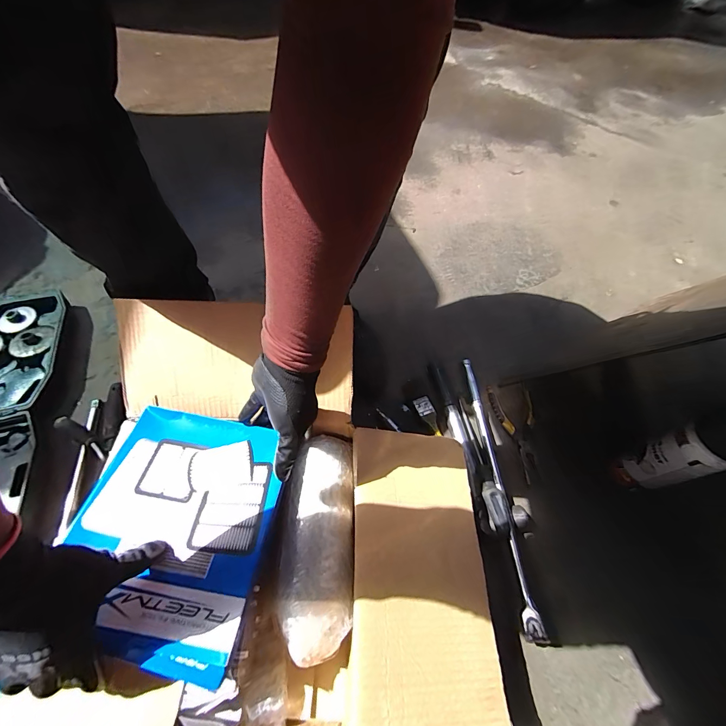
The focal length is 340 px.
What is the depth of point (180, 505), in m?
0.368
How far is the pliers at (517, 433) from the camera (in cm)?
61.2
